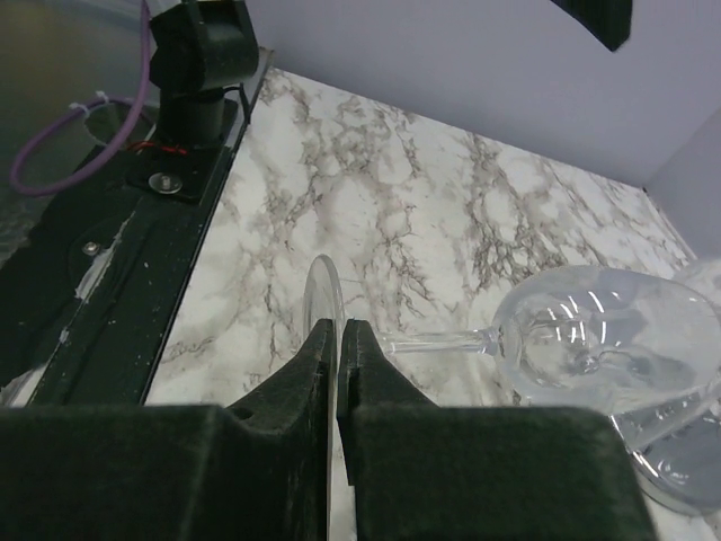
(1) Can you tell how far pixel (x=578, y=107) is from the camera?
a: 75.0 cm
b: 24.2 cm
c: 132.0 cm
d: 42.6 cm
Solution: a
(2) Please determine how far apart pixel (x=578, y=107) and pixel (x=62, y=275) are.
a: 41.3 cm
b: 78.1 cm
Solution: b
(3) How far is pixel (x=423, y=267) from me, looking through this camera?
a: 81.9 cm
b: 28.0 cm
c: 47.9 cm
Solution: c
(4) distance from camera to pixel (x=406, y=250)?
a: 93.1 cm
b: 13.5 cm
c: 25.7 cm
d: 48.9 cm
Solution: d
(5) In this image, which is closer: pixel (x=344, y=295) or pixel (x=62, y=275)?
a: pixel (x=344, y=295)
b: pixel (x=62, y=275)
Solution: b
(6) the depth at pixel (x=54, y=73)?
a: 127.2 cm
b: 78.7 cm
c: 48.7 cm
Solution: c
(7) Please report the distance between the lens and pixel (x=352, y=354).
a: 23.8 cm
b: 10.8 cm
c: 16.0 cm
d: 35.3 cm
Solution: b
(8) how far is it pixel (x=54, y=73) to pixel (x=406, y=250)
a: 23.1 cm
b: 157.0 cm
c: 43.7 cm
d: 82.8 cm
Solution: c
